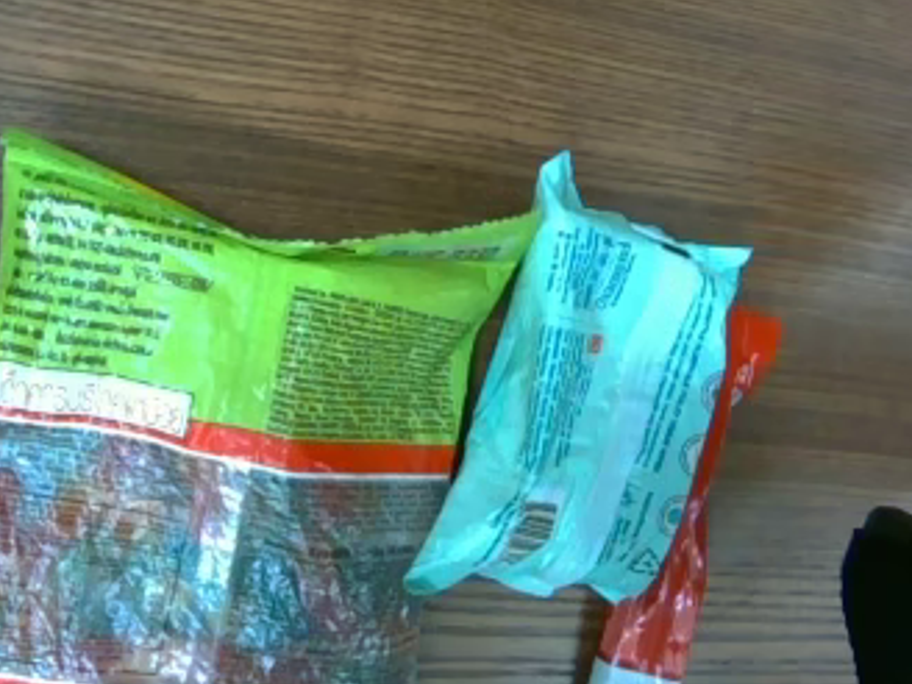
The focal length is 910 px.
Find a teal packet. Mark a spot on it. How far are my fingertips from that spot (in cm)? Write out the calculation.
Where the fingertips would meet: at (392, 561), depth ≈ 9.5 cm
Teal packet: at (560, 515), depth ≈ 24.8 cm
Ahead = object depth − fingertip depth = 24.8 − 9.5 = 15.3 cm
Right of the fingertips ≈ 4.5 cm
Down from the fingertips ≈ 4.2 cm
Straight-line distance = √(ahead² + right² + down²) = √(15.3² + 4.5² + 4.2²) = 16.5 cm
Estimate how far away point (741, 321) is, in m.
0.29
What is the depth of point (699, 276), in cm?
25.6
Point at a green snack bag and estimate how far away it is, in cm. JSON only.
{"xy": [221, 393], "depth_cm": 23.0}
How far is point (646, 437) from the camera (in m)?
0.26
